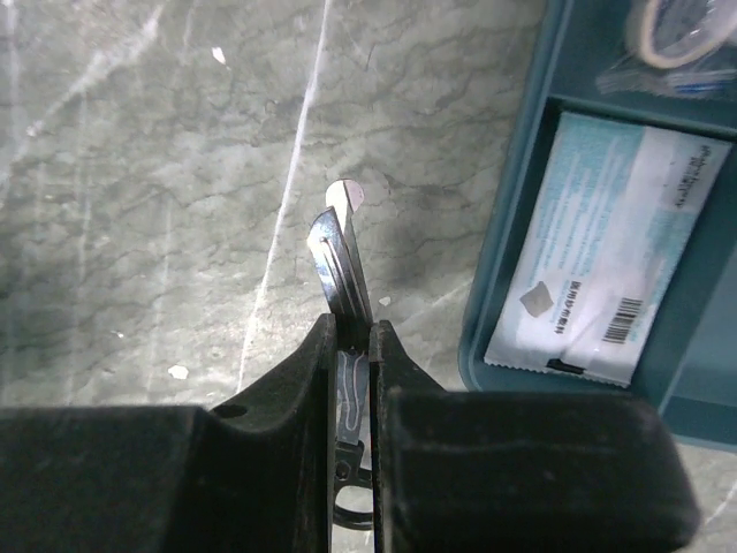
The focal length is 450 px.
The barcoded white packet — how wide is it in reality? Round it. Write numbers in words. -> Six centimetres
What's your best estimate of how long the barcoded white packet is? Round it. Write numbers in words. -> Ten centimetres
